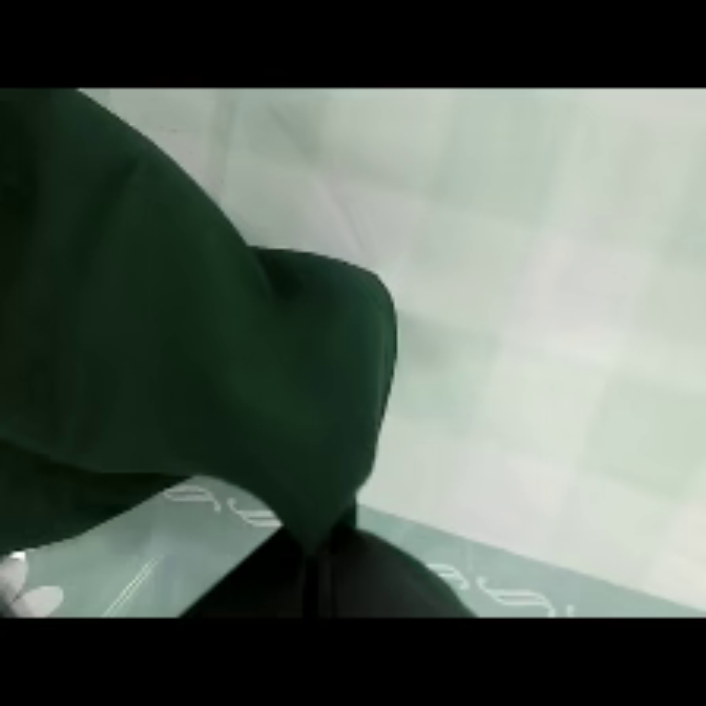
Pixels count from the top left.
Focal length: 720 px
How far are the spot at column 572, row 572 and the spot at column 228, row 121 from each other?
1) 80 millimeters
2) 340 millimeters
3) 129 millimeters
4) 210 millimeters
4
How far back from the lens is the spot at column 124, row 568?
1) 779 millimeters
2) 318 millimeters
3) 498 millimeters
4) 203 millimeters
2
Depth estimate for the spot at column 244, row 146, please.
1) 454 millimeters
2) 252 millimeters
2
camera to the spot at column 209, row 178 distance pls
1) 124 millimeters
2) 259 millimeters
2
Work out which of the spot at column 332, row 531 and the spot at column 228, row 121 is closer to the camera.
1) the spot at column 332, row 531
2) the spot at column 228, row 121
1
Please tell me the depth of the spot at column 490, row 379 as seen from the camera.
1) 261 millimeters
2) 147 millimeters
1
